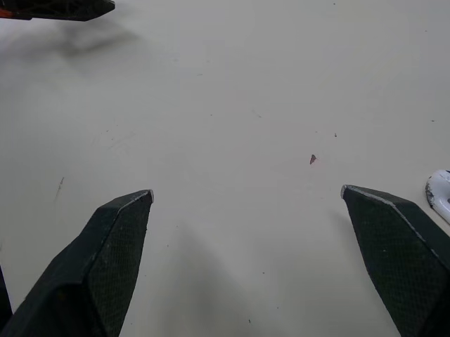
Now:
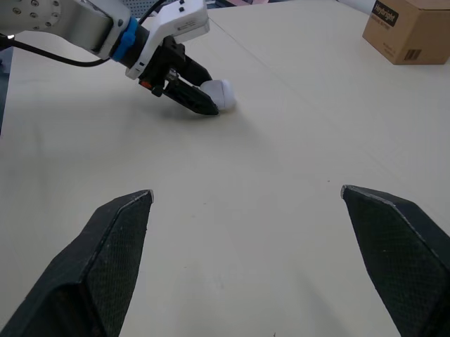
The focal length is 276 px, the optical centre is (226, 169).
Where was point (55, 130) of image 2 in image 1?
[14, 61]
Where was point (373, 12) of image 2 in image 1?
out of view
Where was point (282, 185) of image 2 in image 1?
[288, 20]
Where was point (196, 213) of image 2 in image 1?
[203, 70]
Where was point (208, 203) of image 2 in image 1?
[213, 59]
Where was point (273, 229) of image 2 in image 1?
[295, 54]
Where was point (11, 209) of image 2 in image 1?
out of view
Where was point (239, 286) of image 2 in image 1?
[280, 109]
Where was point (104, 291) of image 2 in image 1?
on the gripper
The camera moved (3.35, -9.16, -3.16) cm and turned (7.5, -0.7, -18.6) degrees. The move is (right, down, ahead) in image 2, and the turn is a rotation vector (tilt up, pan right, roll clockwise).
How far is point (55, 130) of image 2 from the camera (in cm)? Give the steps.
In image 1: (14, 61)
Lens distortion: small
Without the rotation = (14, 61) rotated by (-7.5, 0.7, 18.6) degrees = (67, 44)
Parallax in y = 44 - 130 = -86 px
Pixels from centre = 44 - 169 = -125 px
Depth = (focal length · move down - pixels from centre · move ahead) / parallax = (276 · (-9.16) - (-125) · (-3.16)) / (-86) = (-2528.16 - 395) / (-86) = -2923.16 / (-86) = 34.0 cm
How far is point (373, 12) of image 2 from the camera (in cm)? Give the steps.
In image 1: out of view, so can't triangulate
Depth ≈ 54.4 cm
